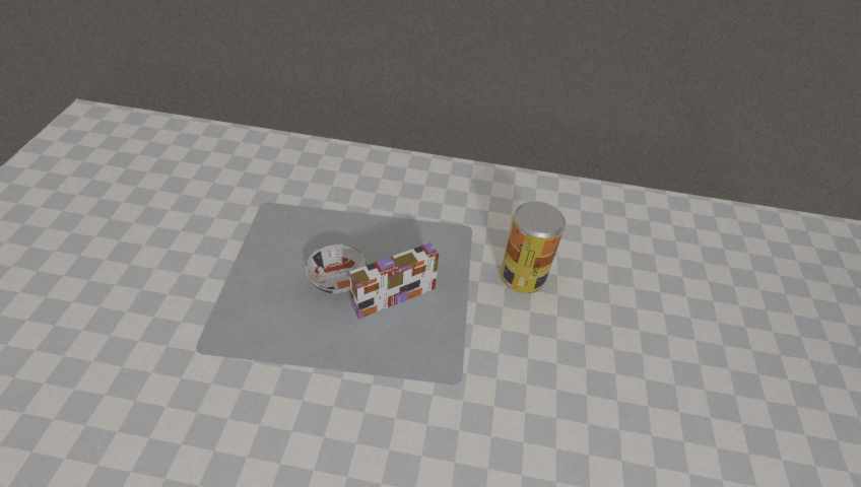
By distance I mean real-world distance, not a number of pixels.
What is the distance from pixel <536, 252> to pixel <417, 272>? About 0.155 m
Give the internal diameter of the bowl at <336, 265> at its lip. About 0.078 m
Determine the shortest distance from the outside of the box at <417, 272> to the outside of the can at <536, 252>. About 0.097 m
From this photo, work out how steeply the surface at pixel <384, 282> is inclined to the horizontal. About 90°
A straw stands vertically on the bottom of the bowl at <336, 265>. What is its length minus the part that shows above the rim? About 0.025 m
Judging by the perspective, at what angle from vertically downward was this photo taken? About 43°
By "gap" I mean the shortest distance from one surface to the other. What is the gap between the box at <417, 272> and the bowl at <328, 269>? About 0.008 m
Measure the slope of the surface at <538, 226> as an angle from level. About 1°
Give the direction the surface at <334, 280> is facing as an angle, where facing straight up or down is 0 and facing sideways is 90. About 0°
